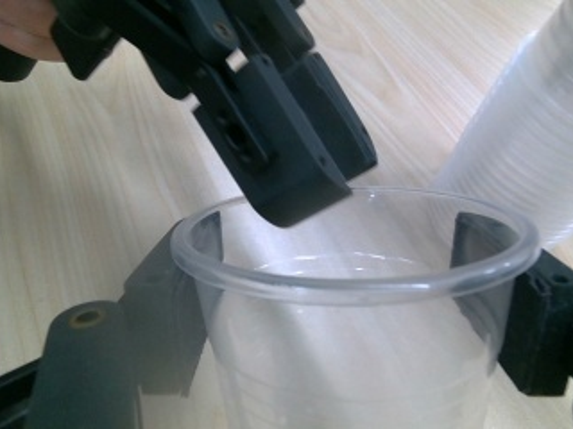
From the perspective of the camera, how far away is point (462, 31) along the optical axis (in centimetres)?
33.1

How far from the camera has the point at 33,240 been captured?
189mm

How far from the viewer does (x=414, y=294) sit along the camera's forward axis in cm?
6.0

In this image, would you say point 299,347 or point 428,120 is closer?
point 299,347

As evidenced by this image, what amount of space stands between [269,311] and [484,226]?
2.46 inches

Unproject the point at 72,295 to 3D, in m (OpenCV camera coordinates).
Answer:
(-0.094, 0.036, 0.175)

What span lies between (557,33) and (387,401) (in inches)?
5.52

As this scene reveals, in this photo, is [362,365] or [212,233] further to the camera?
[212,233]

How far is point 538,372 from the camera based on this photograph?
73 millimetres

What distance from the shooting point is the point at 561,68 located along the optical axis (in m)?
0.130

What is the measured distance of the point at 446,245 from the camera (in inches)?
4.61

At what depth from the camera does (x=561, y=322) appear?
0.070 meters

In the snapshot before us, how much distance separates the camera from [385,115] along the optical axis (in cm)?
25.8

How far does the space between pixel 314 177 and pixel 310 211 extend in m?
0.013

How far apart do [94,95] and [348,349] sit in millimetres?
244

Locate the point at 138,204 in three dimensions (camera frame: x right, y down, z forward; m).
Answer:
(-0.075, -0.005, 0.203)
